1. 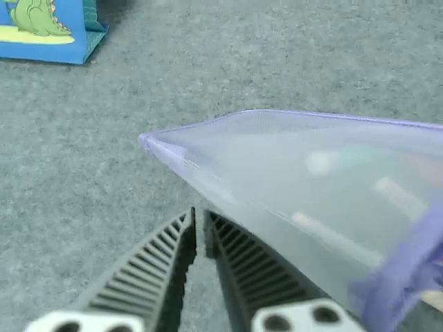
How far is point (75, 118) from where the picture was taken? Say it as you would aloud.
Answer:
three hundred forty-one millimetres
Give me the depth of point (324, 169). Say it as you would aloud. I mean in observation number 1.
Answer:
two hundred sixty-three millimetres
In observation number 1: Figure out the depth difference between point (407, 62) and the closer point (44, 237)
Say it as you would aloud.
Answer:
eighty millimetres
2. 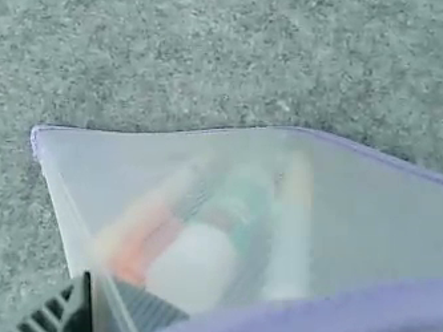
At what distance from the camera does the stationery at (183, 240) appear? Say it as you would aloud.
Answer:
one hundred ninety-eight millimetres
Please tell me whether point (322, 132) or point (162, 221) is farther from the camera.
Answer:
point (322, 132)
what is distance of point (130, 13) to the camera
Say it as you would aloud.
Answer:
three hundred nine millimetres
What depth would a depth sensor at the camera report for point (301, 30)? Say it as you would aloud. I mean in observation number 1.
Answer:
three hundred ninety-four millimetres
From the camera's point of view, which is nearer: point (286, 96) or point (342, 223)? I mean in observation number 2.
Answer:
point (342, 223)
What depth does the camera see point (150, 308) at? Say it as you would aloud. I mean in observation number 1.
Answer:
seventy-five millimetres
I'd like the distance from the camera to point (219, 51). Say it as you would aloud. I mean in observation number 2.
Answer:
three hundred eleven millimetres
